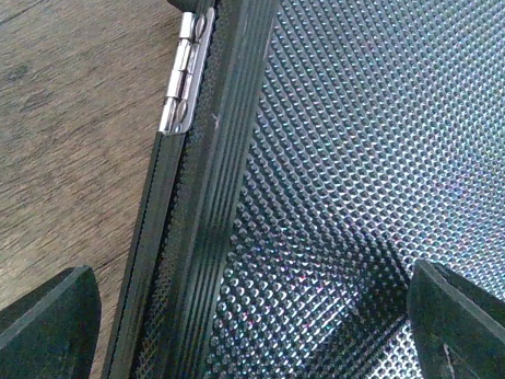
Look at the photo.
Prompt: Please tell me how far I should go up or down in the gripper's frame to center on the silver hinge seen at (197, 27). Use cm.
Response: 5.1 up

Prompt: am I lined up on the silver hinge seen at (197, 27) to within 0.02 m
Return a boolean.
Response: false

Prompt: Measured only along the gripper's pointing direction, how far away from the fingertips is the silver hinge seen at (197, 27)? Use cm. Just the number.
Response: 3.4

